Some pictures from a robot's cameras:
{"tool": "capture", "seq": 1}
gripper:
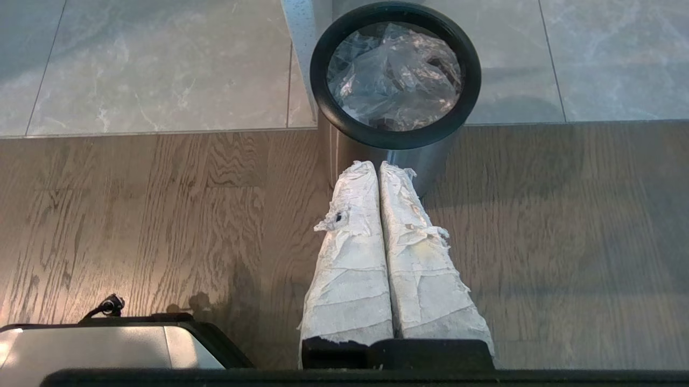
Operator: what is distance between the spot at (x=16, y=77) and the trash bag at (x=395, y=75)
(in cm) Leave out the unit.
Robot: 97.5
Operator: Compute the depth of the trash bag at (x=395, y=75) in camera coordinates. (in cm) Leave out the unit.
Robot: 45.9
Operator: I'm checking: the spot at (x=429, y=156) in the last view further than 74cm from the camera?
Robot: No.
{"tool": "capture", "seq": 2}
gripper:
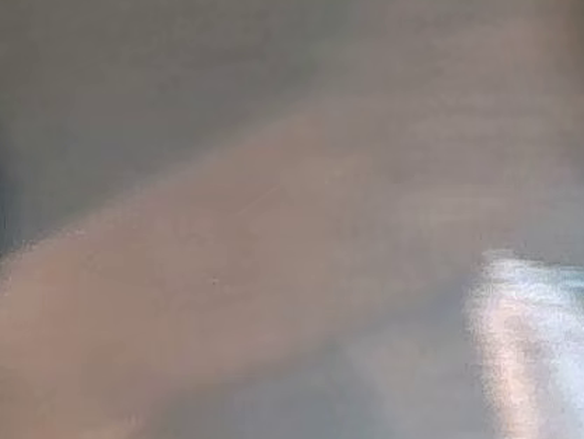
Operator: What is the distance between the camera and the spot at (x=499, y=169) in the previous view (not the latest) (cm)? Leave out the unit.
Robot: 75.5
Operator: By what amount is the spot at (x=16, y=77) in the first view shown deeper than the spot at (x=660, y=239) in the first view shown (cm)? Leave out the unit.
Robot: 15.0
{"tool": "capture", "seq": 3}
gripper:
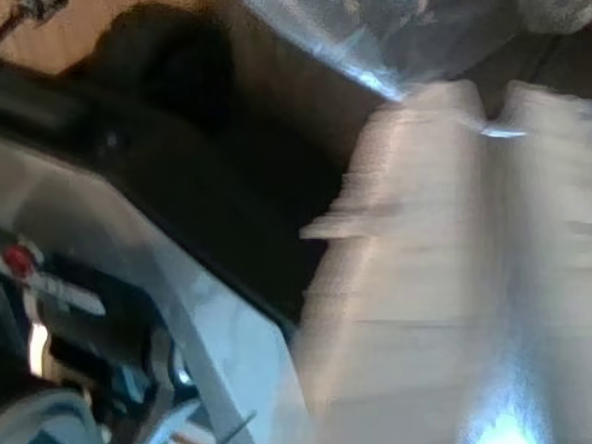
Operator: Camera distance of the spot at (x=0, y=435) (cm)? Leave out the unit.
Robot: 55.2
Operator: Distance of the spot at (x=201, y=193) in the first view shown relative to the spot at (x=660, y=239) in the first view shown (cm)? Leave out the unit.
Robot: 96.2
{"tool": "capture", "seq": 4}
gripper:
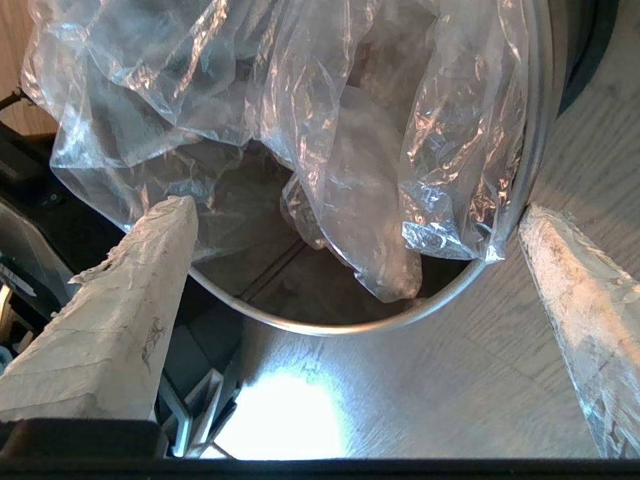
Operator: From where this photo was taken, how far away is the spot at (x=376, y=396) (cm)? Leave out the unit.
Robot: 69.5
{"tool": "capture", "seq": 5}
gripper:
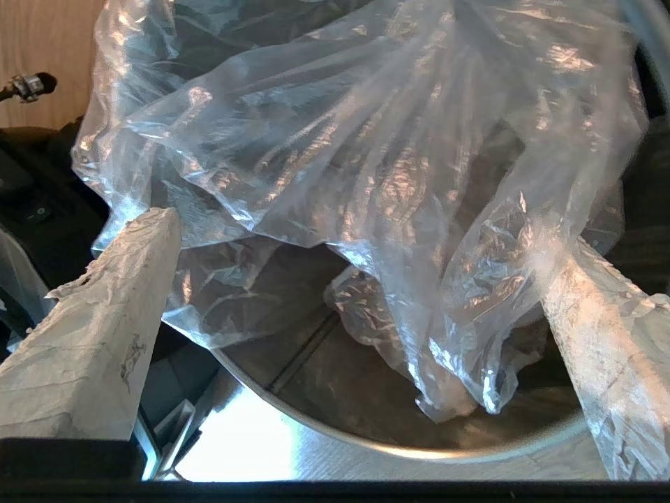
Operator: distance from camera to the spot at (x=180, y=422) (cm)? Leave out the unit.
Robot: 64.5
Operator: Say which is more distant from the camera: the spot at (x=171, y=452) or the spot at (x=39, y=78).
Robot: spot at (x=171, y=452)
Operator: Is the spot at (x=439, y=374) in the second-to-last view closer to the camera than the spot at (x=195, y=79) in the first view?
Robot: Yes.
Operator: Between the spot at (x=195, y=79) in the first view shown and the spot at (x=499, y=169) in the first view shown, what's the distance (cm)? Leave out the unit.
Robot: 73.5
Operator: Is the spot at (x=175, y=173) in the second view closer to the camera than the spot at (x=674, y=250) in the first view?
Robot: Yes.
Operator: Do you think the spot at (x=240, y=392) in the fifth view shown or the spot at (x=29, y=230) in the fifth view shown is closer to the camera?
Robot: spot at (x=29, y=230) in the fifth view shown
